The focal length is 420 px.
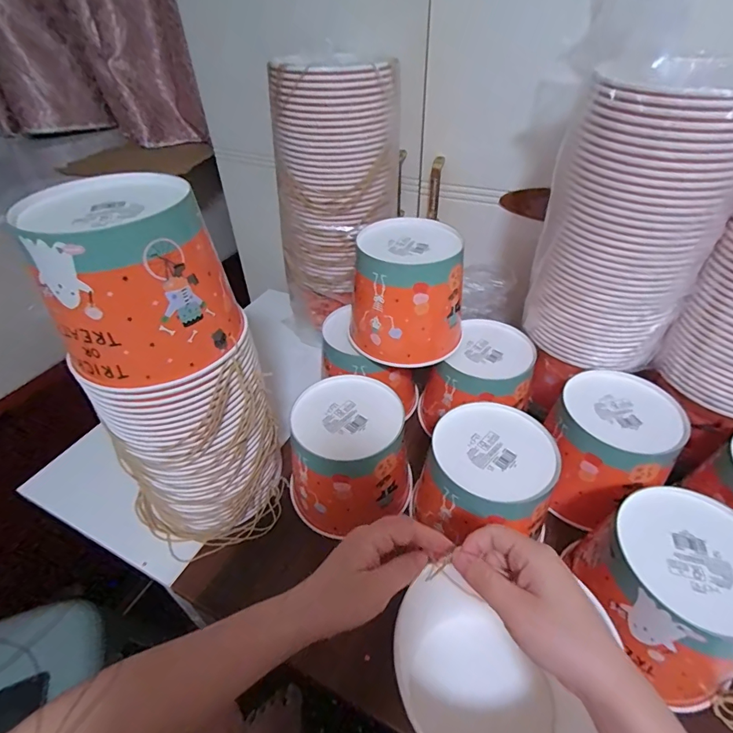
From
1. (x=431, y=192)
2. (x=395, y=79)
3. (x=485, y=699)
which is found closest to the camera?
(x=485, y=699)

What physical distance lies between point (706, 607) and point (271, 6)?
4.230ft

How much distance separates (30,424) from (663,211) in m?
1.06

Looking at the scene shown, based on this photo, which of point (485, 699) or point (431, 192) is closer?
point (485, 699)

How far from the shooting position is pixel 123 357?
1.109ft

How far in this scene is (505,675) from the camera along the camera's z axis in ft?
1.30

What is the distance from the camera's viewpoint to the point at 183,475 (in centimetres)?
43.8

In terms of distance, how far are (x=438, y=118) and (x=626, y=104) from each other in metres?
0.32

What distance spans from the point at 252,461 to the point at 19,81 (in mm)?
1383

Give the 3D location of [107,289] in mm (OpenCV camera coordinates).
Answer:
(-190, -56, 306)

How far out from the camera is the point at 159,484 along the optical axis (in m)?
0.45

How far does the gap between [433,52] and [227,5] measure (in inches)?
22.86

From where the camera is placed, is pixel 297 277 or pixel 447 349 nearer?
pixel 447 349

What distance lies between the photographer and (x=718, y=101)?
0.34 m

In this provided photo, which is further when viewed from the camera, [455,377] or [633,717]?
[455,377]

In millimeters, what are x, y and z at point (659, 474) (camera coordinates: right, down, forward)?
(316, 117, 451)

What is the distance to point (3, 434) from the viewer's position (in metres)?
0.79

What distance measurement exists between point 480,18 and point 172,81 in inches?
31.99

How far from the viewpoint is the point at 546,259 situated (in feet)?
1.63

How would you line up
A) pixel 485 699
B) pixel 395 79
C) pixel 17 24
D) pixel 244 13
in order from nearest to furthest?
1. pixel 485 699
2. pixel 395 79
3. pixel 244 13
4. pixel 17 24

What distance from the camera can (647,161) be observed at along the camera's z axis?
15.01 inches

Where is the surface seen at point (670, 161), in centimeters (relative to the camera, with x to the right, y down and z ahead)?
(27.0, -18.2, 37.2)

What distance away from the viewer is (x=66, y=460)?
59.4 cm
